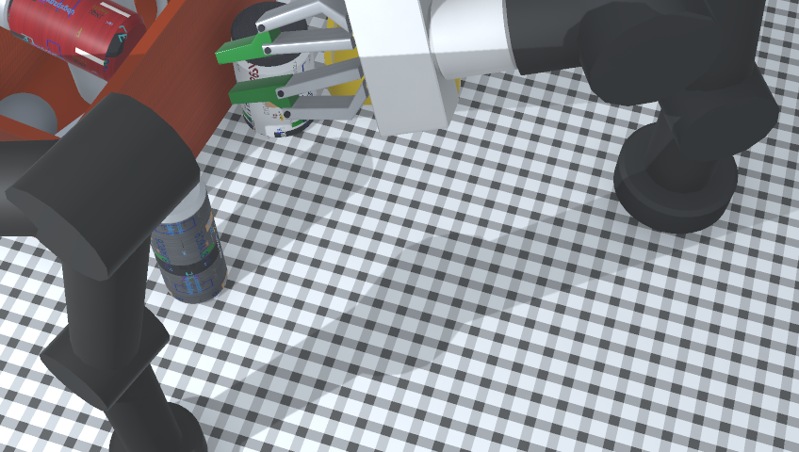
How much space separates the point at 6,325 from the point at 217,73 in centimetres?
28.2

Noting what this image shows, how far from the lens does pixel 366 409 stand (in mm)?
846

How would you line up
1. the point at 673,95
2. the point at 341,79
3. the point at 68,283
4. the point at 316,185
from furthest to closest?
the point at 316,185
the point at 673,95
the point at 341,79
the point at 68,283

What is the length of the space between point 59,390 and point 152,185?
1.591ft

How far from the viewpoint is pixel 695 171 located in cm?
89.0

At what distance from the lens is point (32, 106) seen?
3.075 feet

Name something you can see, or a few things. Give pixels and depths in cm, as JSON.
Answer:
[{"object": "can", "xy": [190, 250], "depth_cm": 82.2}]

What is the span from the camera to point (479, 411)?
0.846 meters

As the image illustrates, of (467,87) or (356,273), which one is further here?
(467,87)

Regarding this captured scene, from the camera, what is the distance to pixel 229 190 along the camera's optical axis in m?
0.958

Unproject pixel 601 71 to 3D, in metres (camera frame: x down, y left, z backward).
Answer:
(-0.089, -0.116, -0.610)

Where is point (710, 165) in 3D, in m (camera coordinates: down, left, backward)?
(-0.051, -0.260, -0.888)

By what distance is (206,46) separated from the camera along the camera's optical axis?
0.916 m

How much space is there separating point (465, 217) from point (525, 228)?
5.3cm

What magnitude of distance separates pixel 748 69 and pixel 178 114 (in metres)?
0.465

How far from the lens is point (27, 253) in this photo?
92.1cm

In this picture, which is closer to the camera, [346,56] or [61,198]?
[61,198]

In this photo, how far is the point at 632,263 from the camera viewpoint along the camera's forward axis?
920mm
